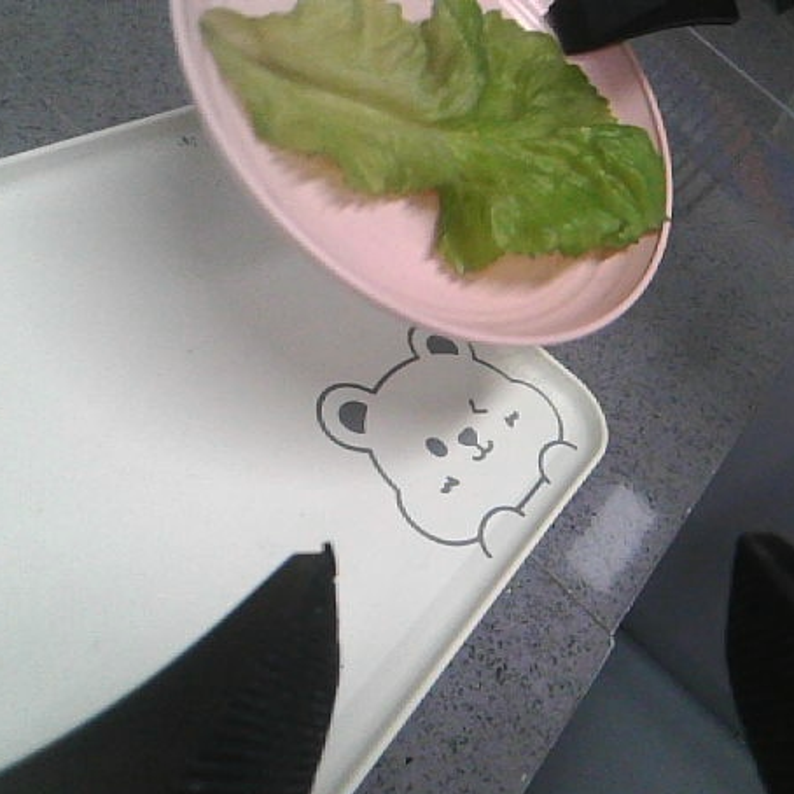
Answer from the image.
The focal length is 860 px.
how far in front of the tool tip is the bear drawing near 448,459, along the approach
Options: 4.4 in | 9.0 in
9.0 in
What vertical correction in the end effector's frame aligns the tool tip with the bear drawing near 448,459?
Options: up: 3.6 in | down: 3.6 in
down: 3.6 in
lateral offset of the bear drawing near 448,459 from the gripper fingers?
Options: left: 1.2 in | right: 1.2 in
left: 1.2 in
